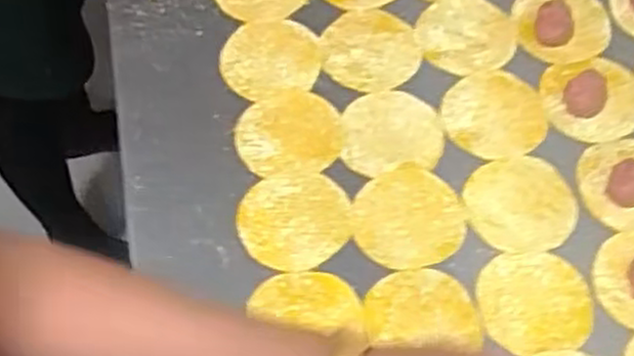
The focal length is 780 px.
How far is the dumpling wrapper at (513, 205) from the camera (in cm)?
60.1
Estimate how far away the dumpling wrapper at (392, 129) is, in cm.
62.6
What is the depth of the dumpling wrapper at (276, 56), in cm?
65.3
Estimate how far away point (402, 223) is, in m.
0.59
